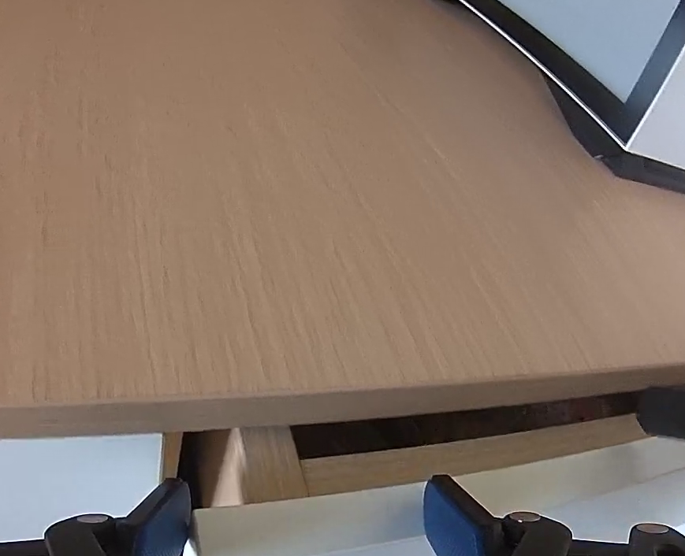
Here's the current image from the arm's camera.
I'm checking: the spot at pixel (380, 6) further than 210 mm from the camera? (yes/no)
yes
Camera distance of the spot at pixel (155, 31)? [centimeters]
29.6 cm
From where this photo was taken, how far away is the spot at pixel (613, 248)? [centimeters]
26.3 cm
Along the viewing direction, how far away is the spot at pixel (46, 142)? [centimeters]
20.0 cm
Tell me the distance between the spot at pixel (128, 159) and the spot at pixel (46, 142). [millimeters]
35 mm
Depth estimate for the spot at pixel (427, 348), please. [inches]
7.0 in
